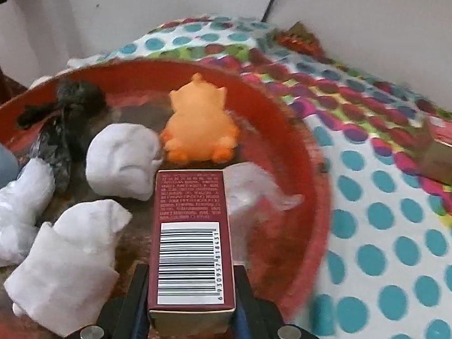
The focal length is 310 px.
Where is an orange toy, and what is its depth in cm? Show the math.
Pixel: (199, 132)
Endpoints: (172, 115), (238, 129)
Apparent size = √((238 − 172)² + (129 − 115)²) = 67 px
Actual size ≈ 5.1 cm
Depth = focal length × actual size ÷ apparent size = 310 × 5.1 ÷ 67 = 23.6 cm
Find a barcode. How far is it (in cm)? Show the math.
Pixel: (191, 268)
Endpoints: (158, 263), (222, 263)
Apparent size = 222 − 158 = 64 px
Actual size ≈ 2.1 cm
Depth = focal length × actual size ÷ apparent size = 310 × 2.1 ÷ 64 = 10.2 cm
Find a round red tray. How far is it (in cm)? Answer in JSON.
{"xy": [287, 245], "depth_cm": 19.1}
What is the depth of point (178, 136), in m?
0.227
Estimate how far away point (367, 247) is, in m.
0.192
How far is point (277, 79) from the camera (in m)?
0.332
